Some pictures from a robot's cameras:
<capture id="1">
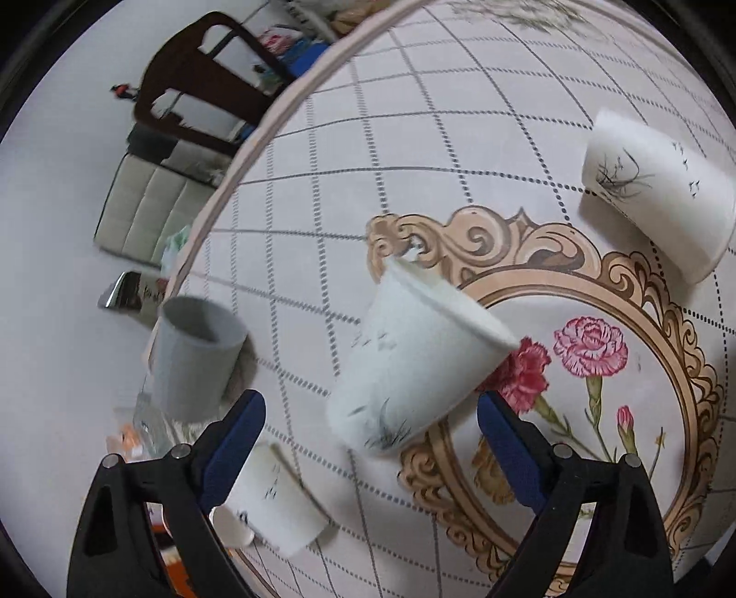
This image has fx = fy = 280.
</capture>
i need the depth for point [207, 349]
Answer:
20.5 centimetres.
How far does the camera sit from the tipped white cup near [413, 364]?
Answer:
11.6 centimetres.
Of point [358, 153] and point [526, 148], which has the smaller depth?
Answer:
Point [526, 148].
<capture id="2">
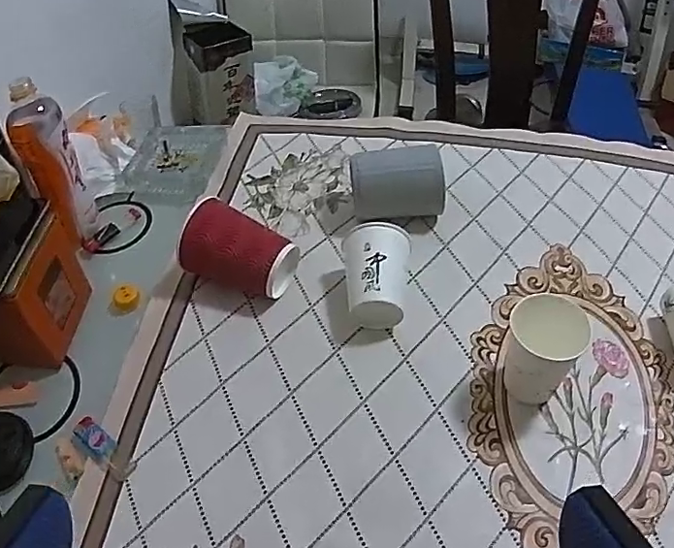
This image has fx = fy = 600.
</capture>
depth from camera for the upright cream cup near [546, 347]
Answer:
47.7 centimetres.
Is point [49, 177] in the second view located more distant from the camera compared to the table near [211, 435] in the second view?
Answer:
Yes.
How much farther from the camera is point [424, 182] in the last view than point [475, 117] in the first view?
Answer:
49.5 centimetres.
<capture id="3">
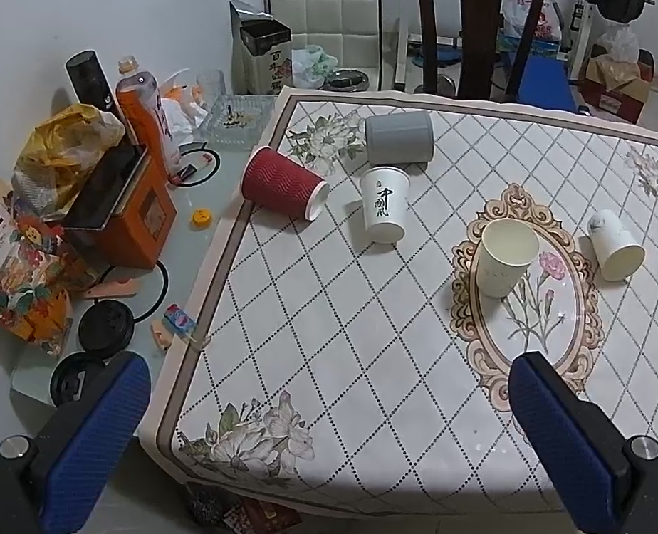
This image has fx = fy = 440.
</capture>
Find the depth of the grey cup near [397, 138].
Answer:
64.8 centimetres.
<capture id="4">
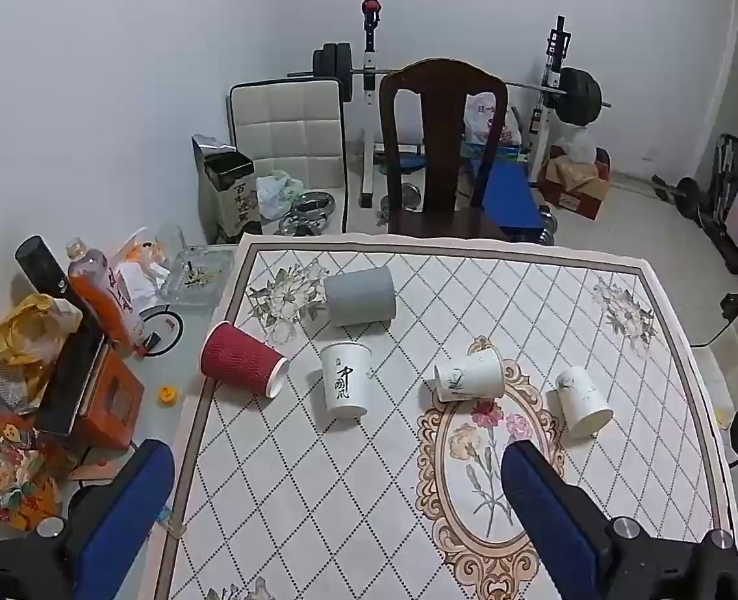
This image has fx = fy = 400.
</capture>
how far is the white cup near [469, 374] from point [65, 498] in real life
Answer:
62.7 centimetres.
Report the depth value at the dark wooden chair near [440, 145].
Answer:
124.5 centimetres.
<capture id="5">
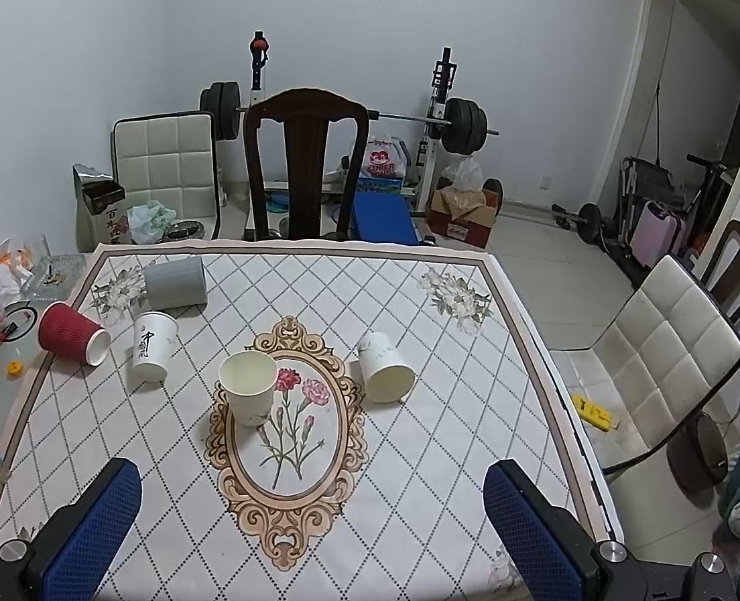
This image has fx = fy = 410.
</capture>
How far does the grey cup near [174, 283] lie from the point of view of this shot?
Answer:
63.1 centimetres.
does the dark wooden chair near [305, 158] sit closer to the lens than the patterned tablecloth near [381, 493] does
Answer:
No.
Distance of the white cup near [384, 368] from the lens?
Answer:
55.4 centimetres.
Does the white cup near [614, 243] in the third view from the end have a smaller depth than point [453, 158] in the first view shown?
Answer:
No.
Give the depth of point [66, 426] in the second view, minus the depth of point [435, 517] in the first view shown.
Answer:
37.7 centimetres.
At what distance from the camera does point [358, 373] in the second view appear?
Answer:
56.6 centimetres.
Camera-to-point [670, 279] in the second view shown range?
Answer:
63.5 centimetres.
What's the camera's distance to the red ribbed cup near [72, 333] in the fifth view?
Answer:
51.3 centimetres.
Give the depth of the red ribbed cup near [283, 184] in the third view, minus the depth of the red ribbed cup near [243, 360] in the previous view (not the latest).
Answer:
8.4 centimetres.
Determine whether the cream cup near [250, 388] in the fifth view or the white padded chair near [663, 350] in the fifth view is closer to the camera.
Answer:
The cream cup.
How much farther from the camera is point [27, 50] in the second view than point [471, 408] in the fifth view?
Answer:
11.8 centimetres.
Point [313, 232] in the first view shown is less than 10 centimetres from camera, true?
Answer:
No.
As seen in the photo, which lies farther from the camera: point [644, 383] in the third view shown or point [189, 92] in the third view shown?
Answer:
Point [189, 92] in the third view shown.
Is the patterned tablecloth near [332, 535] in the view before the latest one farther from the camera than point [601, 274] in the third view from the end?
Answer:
No.
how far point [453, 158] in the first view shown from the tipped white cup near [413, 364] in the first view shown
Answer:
14.8 centimetres.
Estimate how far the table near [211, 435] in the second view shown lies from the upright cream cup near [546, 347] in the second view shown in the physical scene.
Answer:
30.6 centimetres.
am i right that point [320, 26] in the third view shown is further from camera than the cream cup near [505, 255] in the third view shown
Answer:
Yes.
